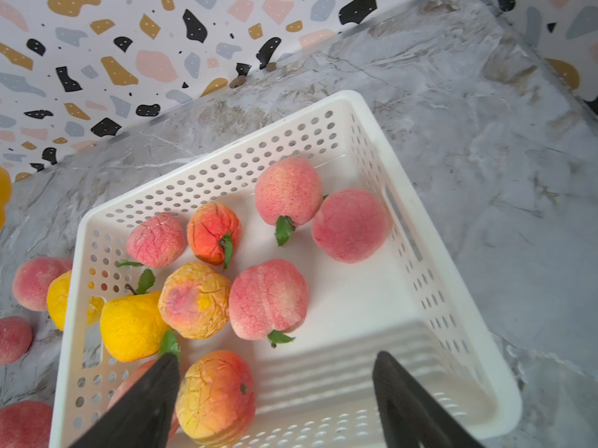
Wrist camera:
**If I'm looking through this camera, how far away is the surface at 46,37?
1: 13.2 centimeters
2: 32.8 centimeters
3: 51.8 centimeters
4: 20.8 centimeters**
2

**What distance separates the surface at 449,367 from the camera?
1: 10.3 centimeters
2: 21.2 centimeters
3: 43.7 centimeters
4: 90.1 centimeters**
2

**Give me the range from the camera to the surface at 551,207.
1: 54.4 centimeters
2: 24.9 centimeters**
2

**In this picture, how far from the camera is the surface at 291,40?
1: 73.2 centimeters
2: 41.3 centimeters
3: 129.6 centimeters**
2

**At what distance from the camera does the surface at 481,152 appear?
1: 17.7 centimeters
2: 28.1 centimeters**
2

